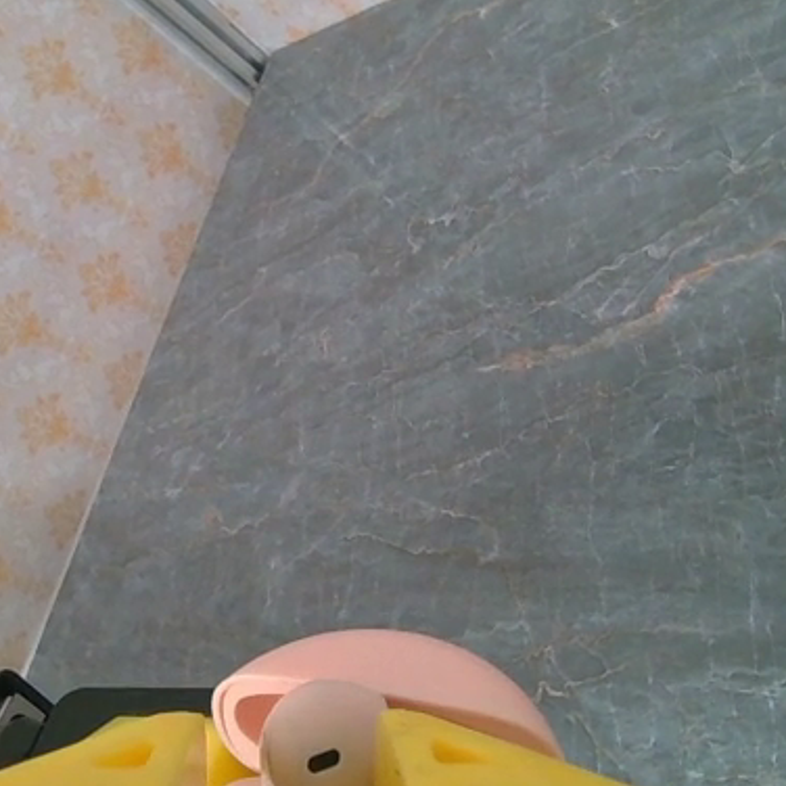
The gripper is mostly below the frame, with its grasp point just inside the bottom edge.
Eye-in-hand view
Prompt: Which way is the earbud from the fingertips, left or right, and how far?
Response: right 0.3 cm

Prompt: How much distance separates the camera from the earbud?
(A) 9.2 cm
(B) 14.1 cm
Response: (A) 9.2 cm

